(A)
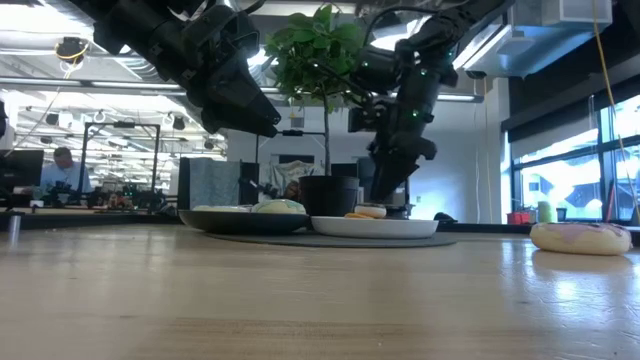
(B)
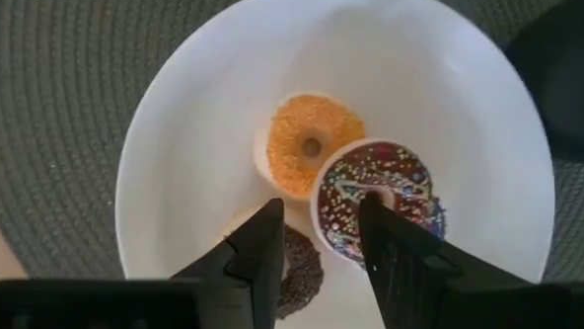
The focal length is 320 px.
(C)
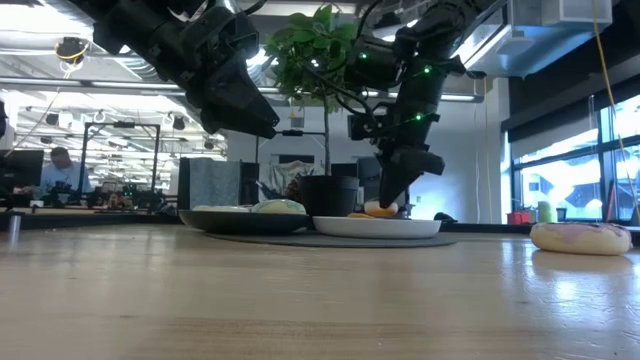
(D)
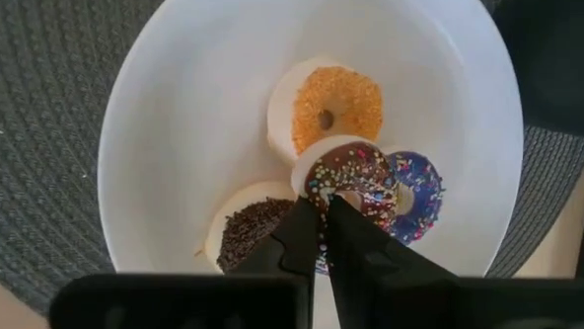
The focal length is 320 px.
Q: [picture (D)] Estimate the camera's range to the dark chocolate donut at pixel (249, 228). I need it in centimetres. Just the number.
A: 12.4
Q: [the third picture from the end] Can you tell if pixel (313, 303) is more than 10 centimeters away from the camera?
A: yes
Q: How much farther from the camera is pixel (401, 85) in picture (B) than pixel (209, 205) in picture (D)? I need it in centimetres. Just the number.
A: 2.8
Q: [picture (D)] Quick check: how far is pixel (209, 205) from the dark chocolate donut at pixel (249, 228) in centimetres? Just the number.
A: 2.3
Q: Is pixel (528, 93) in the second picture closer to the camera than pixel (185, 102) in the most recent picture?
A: no
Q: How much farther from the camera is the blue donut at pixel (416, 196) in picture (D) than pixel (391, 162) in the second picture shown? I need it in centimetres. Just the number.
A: 2.9
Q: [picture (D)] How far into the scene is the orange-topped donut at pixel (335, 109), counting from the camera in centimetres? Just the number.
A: 12.8
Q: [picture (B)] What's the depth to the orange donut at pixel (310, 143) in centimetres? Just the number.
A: 13.3
